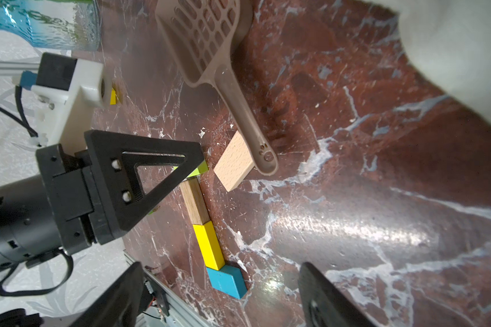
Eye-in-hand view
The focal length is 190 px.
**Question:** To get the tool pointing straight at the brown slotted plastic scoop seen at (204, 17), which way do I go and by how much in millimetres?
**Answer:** 17 left, 119 up

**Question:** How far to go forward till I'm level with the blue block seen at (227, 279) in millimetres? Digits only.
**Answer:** 96

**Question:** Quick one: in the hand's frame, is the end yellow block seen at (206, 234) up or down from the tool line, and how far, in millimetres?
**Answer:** 112 down

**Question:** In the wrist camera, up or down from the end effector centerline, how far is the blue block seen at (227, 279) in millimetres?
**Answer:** 153 down

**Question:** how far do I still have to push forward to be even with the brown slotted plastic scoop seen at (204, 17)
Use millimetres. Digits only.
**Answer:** 163

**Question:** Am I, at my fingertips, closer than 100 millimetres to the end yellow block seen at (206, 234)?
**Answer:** no

